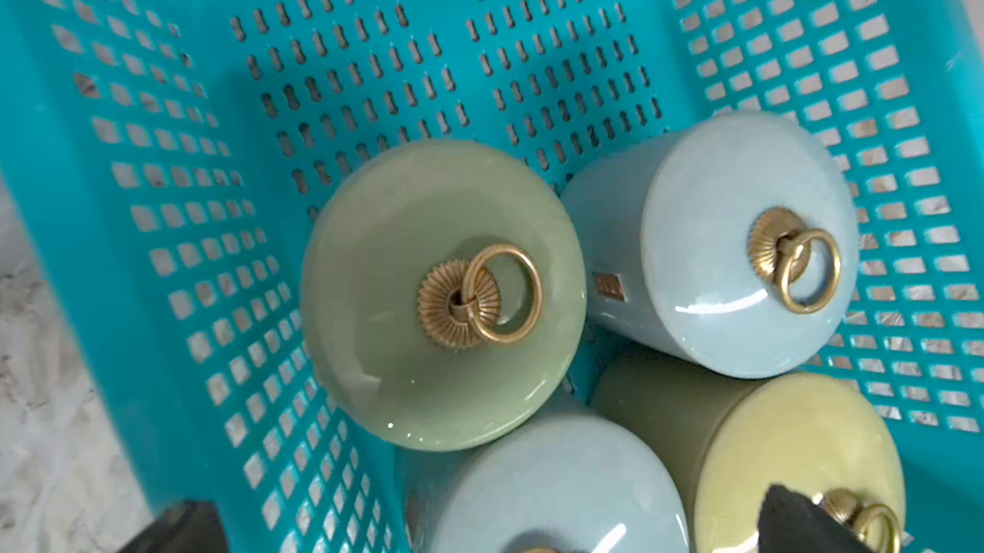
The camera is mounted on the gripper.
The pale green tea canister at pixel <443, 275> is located 5.6cm from the end effector's fingertips.
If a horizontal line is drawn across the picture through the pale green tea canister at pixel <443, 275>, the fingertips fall below it.
